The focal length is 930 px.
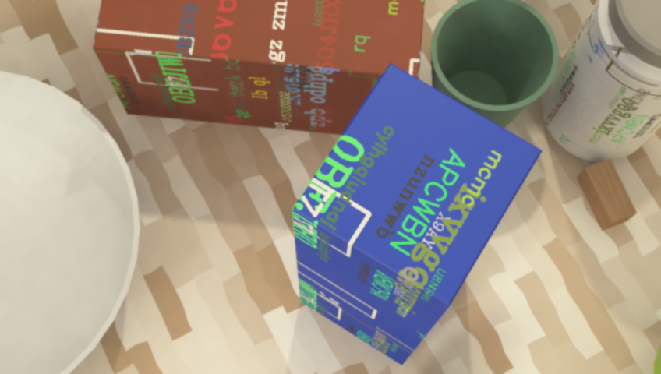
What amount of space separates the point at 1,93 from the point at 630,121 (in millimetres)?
350

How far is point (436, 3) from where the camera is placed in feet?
1.94

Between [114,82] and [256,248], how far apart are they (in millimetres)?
124

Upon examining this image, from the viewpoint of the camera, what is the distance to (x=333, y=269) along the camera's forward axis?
15.72 inches

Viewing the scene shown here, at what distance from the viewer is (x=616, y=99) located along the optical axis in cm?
47.5

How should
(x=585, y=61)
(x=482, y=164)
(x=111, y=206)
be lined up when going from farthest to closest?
1. (x=111, y=206)
2. (x=585, y=61)
3. (x=482, y=164)

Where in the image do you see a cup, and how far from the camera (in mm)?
[493, 57], 556 mm

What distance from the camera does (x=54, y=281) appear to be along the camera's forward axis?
20.87 inches

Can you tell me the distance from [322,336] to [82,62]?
0.23 metres

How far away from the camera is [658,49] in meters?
0.43

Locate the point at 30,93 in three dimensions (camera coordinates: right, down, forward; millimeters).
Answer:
(-171, -53, 527)

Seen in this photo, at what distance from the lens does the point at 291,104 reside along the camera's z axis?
1.717 feet

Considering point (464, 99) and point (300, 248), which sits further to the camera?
point (464, 99)

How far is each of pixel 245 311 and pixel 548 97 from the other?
0.22 meters

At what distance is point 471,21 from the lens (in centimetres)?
52.5

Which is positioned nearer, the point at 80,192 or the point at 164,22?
the point at 164,22

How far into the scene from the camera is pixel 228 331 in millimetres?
528

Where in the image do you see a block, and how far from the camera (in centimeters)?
(606,194), 53.5 centimeters

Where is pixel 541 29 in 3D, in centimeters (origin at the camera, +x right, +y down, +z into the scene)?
(11.5, -8.6, 50.7)
